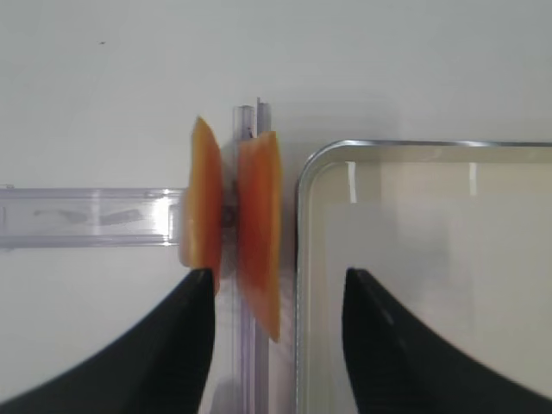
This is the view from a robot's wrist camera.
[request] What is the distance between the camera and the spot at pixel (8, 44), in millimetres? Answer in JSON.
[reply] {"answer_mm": 246}
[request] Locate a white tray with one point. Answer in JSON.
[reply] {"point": [413, 260]}
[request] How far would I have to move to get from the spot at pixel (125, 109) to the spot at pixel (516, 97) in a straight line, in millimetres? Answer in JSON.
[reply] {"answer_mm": 236}
